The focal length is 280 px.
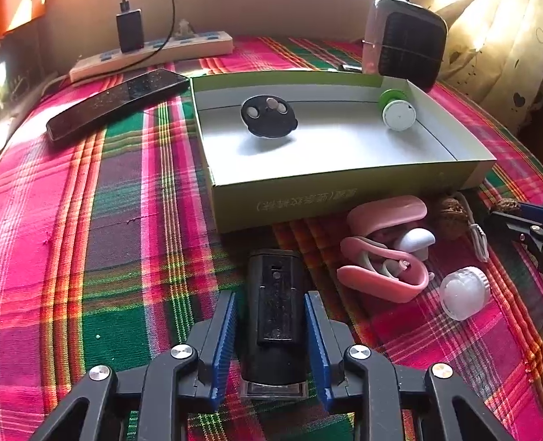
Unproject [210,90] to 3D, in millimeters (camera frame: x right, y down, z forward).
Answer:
(-54, -116, 223)

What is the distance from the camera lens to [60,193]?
16.6cm

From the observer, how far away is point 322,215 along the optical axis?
0.549 ft

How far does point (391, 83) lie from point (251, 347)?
11.90 inches

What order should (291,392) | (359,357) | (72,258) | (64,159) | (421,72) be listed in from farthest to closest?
(421,72) → (64,159) → (72,258) → (291,392) → (359,357)

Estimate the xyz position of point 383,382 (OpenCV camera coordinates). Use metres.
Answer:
(0.031, 0.044, 0.062)

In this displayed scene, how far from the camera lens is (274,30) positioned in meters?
0.481

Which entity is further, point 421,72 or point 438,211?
point 421,72

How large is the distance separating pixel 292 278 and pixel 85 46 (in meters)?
0.597

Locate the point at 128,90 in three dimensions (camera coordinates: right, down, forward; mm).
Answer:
(-156, -144, 251)

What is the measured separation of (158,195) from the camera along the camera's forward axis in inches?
6.66

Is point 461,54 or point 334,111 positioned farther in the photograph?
point 461,54

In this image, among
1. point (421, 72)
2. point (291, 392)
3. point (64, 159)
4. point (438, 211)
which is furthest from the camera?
point (421, 72)

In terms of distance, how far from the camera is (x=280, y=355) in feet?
0.325

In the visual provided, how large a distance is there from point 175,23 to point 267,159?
1.471 feet

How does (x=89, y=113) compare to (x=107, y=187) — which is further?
(x=89, y=113)

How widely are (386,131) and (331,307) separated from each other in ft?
0.629

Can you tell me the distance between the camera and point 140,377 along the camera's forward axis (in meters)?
0.067

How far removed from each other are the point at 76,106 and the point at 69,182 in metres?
0.127

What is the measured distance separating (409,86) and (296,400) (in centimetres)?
32.2

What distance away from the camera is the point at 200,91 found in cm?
22.0

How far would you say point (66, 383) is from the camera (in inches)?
3.50

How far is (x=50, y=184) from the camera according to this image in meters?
0.170
